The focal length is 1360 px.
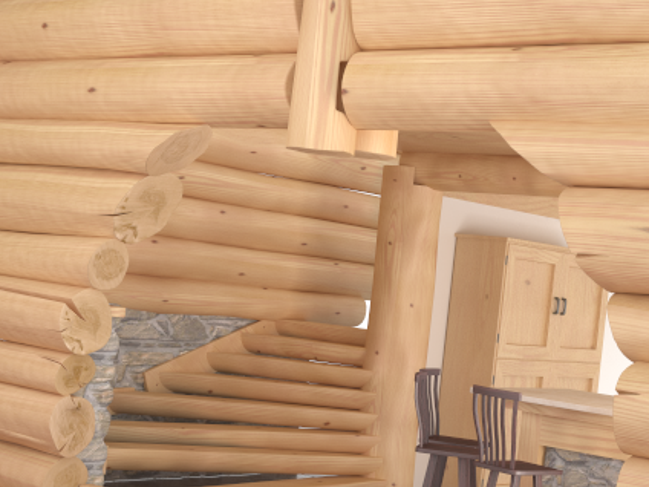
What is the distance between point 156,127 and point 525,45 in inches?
112

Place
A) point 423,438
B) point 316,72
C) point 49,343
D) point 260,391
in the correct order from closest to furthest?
point 316,72
point 423,438
point 49,343
point 260,391

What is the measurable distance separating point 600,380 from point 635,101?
8.35 m

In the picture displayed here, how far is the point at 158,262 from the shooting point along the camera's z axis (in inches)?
451

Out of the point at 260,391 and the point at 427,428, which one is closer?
the point at 427,428

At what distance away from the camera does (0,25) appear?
10156mm

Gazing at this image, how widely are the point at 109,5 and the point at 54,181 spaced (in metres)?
1.31

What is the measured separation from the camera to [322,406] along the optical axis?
39.0 feet

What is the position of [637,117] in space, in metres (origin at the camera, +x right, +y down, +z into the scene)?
(1.52, -0.62, 6.52)

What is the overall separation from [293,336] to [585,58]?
632 centimetres

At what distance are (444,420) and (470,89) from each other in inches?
224

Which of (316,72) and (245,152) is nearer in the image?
(316,72)

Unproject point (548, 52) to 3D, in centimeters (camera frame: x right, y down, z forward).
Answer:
(114, -97, 690)

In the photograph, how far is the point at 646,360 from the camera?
6.45 m

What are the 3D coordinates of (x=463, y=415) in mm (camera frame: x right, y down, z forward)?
(1249, 1555, 12157)

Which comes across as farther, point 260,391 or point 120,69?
point 260,391

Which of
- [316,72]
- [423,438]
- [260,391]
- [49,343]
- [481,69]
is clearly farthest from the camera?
[260,391]

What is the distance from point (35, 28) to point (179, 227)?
235cm

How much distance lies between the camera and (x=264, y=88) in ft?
27.0

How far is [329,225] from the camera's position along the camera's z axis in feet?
42.5

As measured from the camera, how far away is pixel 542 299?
1252 cm

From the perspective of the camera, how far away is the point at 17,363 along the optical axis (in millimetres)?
9681

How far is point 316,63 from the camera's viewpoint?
785 centimetres
